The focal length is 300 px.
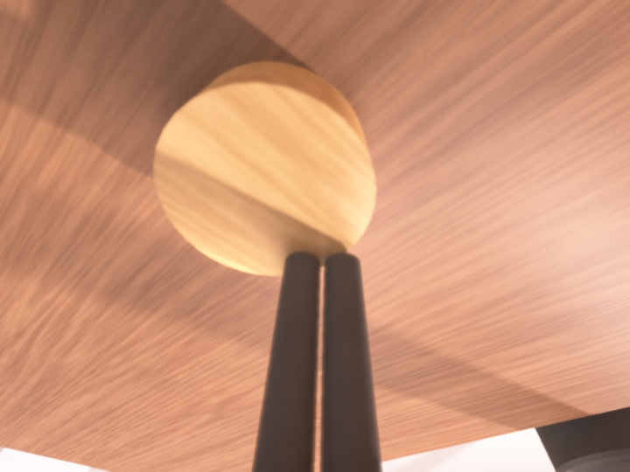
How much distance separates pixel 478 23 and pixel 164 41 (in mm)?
78

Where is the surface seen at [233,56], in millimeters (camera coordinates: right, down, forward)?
(-21, -47, 78)

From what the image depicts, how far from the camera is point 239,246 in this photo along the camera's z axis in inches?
3.49

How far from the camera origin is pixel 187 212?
0.267 feet

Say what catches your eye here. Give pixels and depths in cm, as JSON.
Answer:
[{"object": "cylinder", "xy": [266, 169], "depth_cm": 7.3}]

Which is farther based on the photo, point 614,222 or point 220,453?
point 220,453

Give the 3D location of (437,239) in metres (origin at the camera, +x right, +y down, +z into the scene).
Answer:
(0.047, 0.002, 0.116)

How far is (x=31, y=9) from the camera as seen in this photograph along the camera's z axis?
0.239 feet

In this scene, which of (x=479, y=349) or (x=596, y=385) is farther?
(x=596, y=385)

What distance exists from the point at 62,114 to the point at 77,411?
0.797ft

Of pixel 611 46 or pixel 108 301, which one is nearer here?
pixel 611 46

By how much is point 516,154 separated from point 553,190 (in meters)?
0.022

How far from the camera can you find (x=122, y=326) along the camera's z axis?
0.513 feet

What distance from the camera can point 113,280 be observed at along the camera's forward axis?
13.4 cm

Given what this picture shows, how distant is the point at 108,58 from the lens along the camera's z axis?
0.079 m

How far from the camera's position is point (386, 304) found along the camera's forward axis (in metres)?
0.141

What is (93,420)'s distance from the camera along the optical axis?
0.786ft

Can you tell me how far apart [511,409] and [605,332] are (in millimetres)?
96
